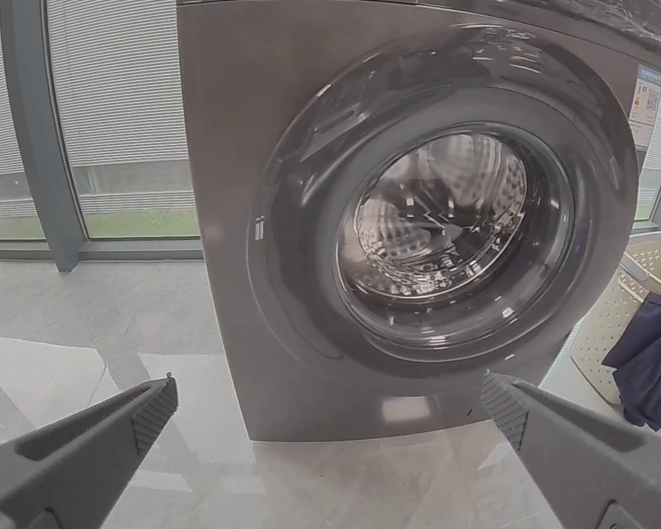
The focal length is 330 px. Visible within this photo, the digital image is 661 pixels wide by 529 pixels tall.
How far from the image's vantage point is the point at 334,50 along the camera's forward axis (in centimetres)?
24.5

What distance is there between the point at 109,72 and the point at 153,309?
30.82 inches

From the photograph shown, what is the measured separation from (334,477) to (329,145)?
23.26 inches

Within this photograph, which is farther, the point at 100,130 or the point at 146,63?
the point at 100,130

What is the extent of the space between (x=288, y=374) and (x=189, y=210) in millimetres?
860

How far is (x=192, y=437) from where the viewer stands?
0.613m

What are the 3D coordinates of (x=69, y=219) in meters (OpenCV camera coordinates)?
(-0.988, -0.143, 1.015)

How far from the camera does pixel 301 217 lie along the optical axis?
12.09 inches

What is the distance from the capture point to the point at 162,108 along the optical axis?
90.2 centimetres

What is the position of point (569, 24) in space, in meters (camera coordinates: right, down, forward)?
(0.248, -0.234, 0.229)

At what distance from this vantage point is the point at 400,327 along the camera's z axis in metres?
0.458

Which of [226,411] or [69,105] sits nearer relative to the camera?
[226,411]

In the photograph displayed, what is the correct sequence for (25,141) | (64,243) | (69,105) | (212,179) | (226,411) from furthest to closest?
(64,243) > (69,105) > (25,141) > (226,411) > (212,179)

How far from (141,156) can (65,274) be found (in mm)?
549

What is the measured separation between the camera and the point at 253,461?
1.921 ft

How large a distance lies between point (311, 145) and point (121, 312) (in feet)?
3.044

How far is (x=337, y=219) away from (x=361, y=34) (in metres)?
0.177

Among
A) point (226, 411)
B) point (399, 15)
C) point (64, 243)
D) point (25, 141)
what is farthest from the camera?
point (64, 243)

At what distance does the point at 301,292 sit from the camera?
0.355 meters

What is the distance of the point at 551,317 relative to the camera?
1.339 feet

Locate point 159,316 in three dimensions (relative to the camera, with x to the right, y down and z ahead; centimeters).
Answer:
(-50.5, 16.4, 90.5)

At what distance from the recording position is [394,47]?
24.3 cm

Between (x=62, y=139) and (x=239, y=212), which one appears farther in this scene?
(x=62, y=139)
